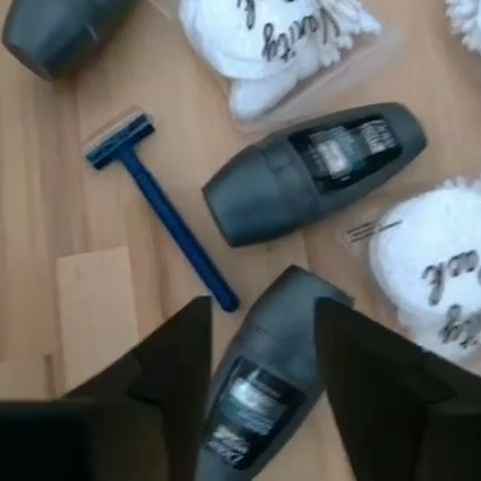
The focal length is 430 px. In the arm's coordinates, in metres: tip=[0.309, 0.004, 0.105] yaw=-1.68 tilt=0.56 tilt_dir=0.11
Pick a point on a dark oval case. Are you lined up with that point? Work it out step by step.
Dark oval case: pixel (266, 368)
Where the gripper would land: (275, 323)
Gap right in the image: about -0.004 m
Gap up in the image: about -0.019 m
Image right, in the arm's axes = (cos(yaw), sin(yaw)) = (cos(-1.68), sin(-1.68)) = (-0.109, -0.994)
Image up, in the arm's axes = (-sin(yaw), cos(yaw)) = (0.994, -0.109)
Move = gap right * image right + gap up * image up = -0.004 * (-0.109, -0.994) + (-0.019) * (0.994, -0.109) = (-0.018, 0.006) m
Goal = tip + move = (0.309, 0.004) + (-0.018, 0.006) = (0.291, 0.010) m
Distance to move = sqrt((-0.018)^2 + 0.006^2) = 0.019 m
Lined up (within 0.02 m)? 0.019 < 0.02, so yes
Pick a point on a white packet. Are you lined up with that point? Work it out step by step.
White packet: pixel (464, 269)
Where the gripper would land: (275, 323)
Gap right in the image: about 0.084 m
Gap up in the image: about 0.023 m
Image right, in the arm's axes = (cos(yaw), sin(yaw)) = (cos(-1.68), sin(-1.68)) = (-0.109, -0.994)
Image up, in the arm's axes = (-sin(yaw), cos(yaw)) = (0.994, -0.109)
Move = gap right * image right + gap up * image up = 0.084 * (-0.109, -0.994) + 0.023 * (0.994, -0.109) = (0.014, -0.086) m
Goal = tip + move = (0.309, 0.004) + (0.014, -0.086) = (0.323, -0.082) m
Distance to move = sqrt(0.014^2 + (-0.086)^2) = 0.087 m
Lined up (within 0.02 m)? 0.087 >= 0.02, so no
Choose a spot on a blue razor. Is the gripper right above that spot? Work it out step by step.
Blue razor: pixel (174, 223)
Where the gripper would land: (275, 323)
Gap right in the image: about -0.050 m
Gap up in the image: about 0.050 m
Image right, in the arm's axes = (cos(yaw), sin(yaw)) = (cos(-1.68), sin(-1.68)) = (-0.109, -0.994)
Image up, in the arm's axes = (-sin(yaw), cos(yaw)) = (0.994, -0.109)
Move = gap right * image right + gap up * image up = -0.050 * (-0.109, -0.994) + 0.050 * (0.994, -0.109) = (0.055, 0.044) m
Goal = tip + move = (0.309, 0.004) + (0.055, 0.044) = (0.364, 0.048) m
Distance to move = sqrt(0.055^2 + 0.044^2) = 0.070 m
Lined up (within 0.02 m)? 0.070 >= 0.02, so no
